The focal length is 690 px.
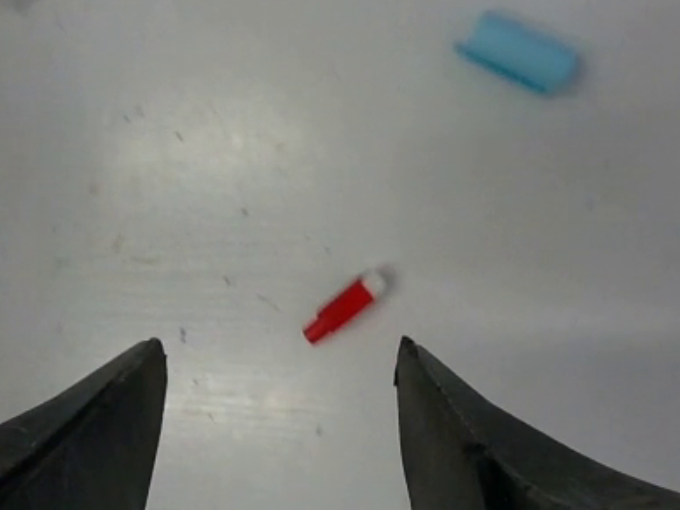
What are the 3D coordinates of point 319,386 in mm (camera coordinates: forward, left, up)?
(301, 9, -58)

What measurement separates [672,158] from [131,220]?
227 mm

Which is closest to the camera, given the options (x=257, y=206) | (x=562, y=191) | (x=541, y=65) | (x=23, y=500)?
(x=23, y=500)

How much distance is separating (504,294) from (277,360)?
101 millimetres

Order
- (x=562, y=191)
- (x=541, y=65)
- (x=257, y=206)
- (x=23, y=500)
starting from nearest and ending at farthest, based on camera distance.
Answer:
(x=23, y=500) → (x=541, y=65) → (x=562, y=191) → (x=257, y=206)

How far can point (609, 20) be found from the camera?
0.897ft

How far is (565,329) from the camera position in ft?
0.93

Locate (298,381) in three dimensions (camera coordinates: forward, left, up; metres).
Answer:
(0.302, 0.019, -0.056)

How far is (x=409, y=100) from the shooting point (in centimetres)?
28.7

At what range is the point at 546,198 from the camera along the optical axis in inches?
11.06

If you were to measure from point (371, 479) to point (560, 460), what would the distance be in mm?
226

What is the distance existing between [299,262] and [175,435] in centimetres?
10.1

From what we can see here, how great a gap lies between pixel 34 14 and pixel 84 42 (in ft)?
0.10

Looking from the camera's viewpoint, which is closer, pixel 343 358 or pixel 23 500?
pixel 23 500

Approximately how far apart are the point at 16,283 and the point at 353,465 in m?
0.18

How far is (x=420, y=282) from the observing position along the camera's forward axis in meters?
0.29

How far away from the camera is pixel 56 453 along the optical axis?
8.5 centimetres

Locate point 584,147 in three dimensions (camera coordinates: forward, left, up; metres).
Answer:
(0.277, -0.096, 0.042)

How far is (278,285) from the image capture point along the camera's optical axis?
301 mm

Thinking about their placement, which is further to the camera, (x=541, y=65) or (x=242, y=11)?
(x=242, y=11)

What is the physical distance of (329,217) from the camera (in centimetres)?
29.5

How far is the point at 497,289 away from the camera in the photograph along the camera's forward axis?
0.29 m
